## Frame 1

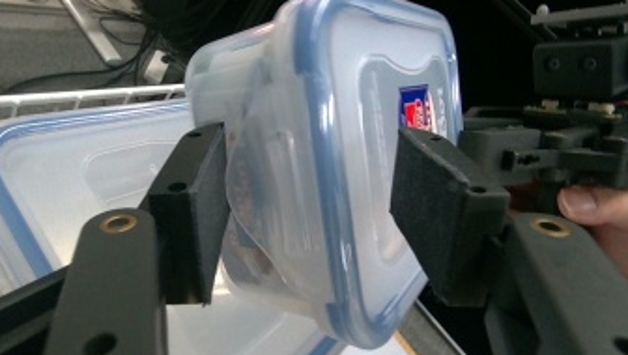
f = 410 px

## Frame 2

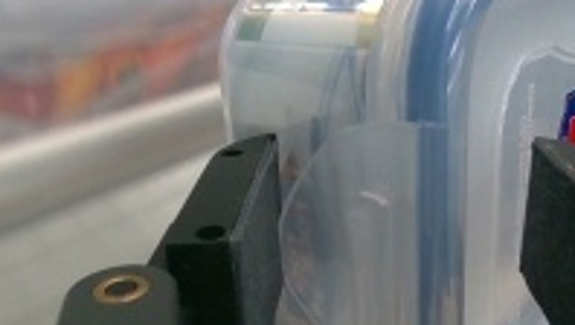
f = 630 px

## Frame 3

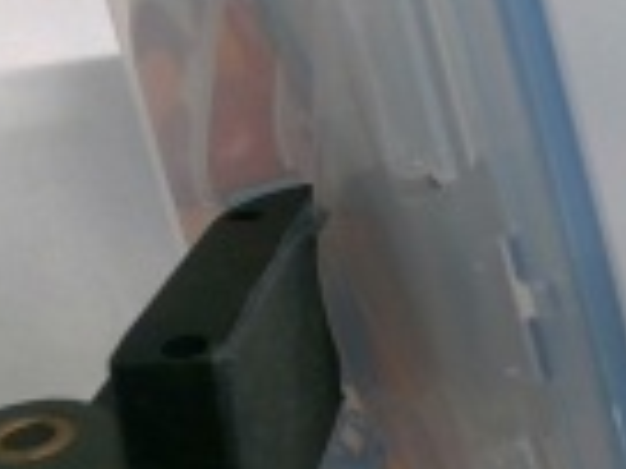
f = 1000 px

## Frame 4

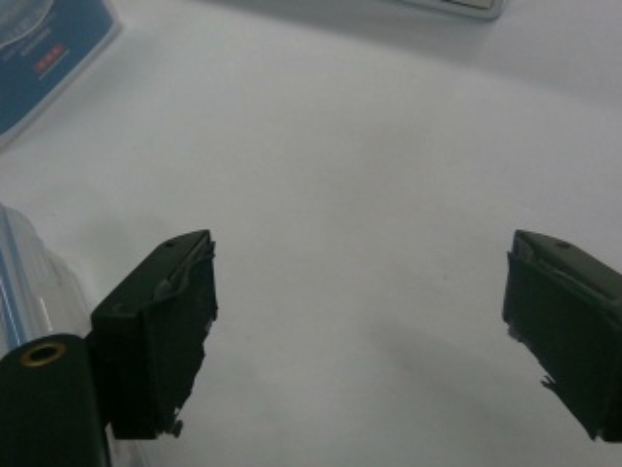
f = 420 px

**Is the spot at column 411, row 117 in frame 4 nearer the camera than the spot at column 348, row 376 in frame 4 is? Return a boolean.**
false

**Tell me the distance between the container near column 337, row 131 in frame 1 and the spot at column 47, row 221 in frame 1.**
8.5 centimeters

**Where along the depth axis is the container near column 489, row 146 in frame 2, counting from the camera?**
10.9 centimeters

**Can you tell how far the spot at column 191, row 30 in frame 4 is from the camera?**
24.1 centimeters

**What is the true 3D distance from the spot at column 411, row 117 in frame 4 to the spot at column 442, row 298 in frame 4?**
8.5 centimeters

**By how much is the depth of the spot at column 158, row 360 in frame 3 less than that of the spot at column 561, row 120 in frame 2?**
6.5 centimeters

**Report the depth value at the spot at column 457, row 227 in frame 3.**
8.8 centimeters

